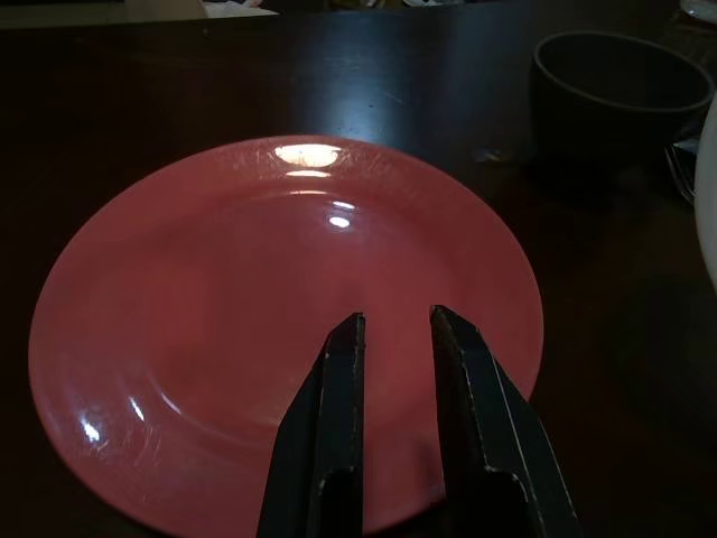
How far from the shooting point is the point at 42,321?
0.171 metres

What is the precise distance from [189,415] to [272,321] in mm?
50

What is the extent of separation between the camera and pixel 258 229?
0.228 metres

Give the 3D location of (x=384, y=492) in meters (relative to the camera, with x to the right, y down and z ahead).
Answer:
(0.007, 0.067, 0.133)

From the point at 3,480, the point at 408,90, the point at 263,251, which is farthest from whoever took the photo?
the point at 408,90

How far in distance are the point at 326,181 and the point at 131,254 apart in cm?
10.4

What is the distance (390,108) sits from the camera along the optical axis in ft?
1.100

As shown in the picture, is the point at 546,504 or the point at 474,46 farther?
the point at 474,46

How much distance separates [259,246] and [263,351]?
59 millimetres

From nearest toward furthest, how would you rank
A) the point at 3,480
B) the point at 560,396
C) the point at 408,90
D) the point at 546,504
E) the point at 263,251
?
the point at 546,504 → the point at 3,480 → the point at 560,396 → the point at 263,251 → the point at 408,90

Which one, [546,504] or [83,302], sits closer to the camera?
[546,504]

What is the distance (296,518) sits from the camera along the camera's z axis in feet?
0.201

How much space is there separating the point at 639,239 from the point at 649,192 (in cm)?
4.9

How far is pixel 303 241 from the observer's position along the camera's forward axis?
22.4 cm

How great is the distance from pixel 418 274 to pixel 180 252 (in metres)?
0.113

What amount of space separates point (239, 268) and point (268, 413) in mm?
74

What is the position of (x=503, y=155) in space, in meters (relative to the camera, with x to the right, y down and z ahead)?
(0.095, -0.073, 0.298)

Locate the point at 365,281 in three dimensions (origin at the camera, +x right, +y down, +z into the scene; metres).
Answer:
(0.002, 0.007, 0.211)

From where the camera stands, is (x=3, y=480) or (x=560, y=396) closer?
(x=3, y=480)

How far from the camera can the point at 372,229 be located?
0.233 m

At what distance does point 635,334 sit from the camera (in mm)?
200

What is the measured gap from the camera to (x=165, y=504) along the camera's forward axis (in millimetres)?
134

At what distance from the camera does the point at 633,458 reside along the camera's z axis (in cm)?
16.5
